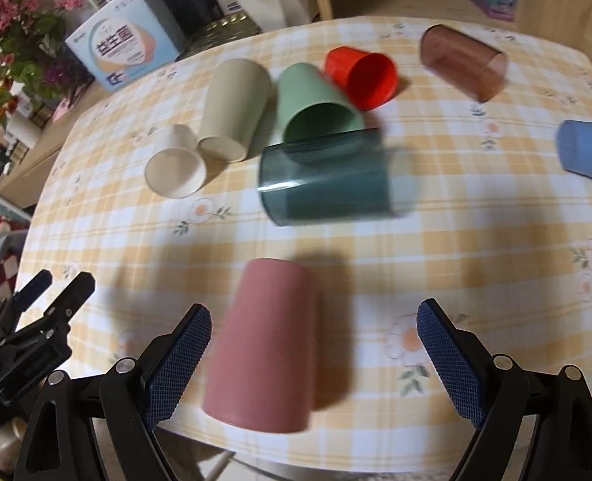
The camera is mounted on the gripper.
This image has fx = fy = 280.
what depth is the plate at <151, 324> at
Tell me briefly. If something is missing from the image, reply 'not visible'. not visible
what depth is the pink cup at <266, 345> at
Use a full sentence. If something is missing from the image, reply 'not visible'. The estimated depth of the pink cup at <266, 345> from the camera is 0.147 m.
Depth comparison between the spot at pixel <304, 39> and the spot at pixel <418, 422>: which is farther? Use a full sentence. Of the spot at pixel <304, 39> and the spot at pixel <418, 422>, the one farther from the camera is the spot at pixel <304, 39>.
